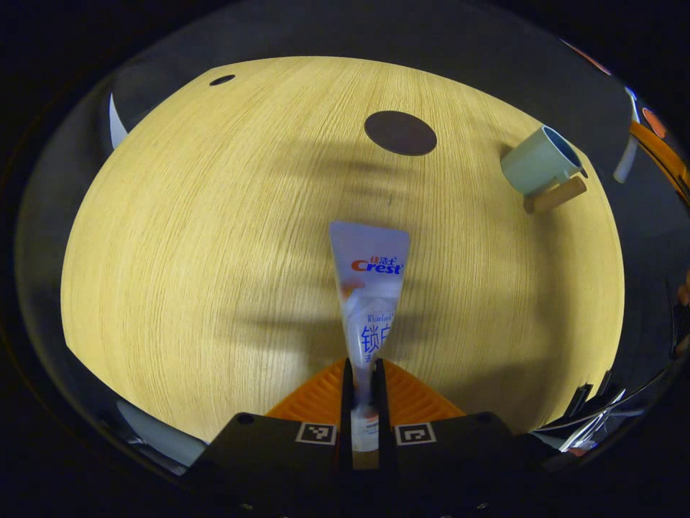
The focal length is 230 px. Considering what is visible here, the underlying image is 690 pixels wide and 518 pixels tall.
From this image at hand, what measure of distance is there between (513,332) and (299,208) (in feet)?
0.926

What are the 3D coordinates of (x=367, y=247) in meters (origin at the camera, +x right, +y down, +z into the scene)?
(0.014, -0.008, 0.138)

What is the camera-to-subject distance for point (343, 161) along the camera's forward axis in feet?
0.736

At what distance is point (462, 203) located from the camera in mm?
228

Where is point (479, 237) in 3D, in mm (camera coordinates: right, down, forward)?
(146, -28, 221)

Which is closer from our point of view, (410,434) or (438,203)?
(410,434)

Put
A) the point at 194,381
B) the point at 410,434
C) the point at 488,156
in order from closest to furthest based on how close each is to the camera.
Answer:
the point at 410,434
the point at 194,381
the point at 488,156

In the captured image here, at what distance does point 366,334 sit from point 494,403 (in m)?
0.232

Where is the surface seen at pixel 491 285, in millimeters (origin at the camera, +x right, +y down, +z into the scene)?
(159, 33, 212)

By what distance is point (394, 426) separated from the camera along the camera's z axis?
0.064m

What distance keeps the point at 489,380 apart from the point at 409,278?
0.565ft

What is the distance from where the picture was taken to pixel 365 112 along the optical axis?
24.5 cm

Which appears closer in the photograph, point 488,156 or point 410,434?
point 410,434

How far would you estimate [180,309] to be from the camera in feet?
0.594

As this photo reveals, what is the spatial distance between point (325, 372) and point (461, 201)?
0.764ft

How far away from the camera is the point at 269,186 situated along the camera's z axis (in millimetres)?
212

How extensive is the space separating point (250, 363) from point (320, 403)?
11.9 cm

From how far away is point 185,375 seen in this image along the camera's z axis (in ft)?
0.546

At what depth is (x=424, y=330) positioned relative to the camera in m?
0.196

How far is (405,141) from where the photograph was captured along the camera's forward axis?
0.786ft

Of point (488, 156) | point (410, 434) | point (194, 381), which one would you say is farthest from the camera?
point (488, 156)

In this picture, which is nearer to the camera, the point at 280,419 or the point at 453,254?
the point at 280,419

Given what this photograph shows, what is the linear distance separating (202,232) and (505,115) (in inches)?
22.61
